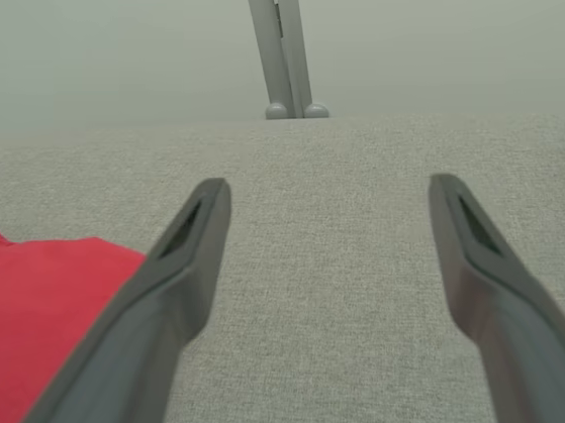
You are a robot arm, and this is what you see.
### Identify the one closer to the camera: the spot at pixel column 548, row 128 or the spot at pixel column 492, row 275.
spot at pixel column 492, row 275

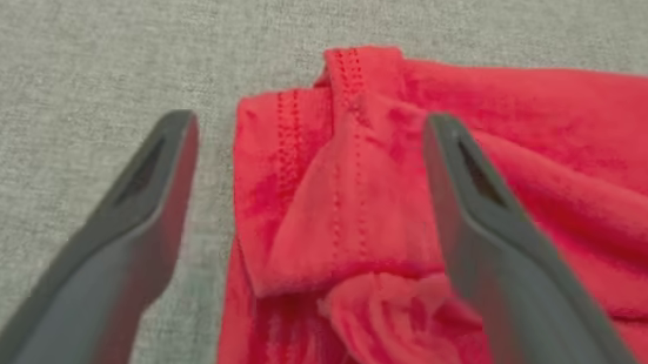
### Identify the one closer to the camera: the spot at pixel column 118, row 258 or the spot at pixel column 472, row 126.
spot at pixel column 118, row 258

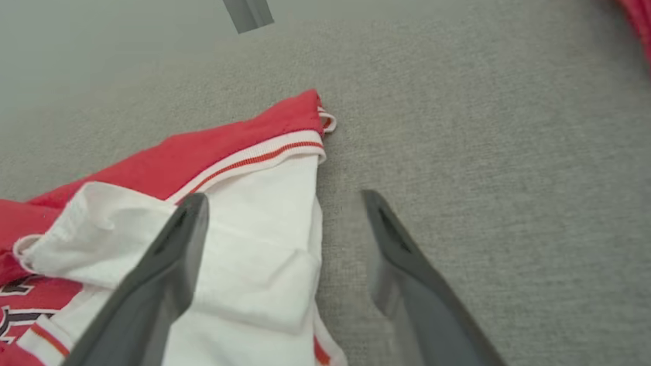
### Identify the one closer to the camera: the spot at pixel column 619, row 217 or the spot at pixel column 289, row 128.
spot at pixel column 619, row 217

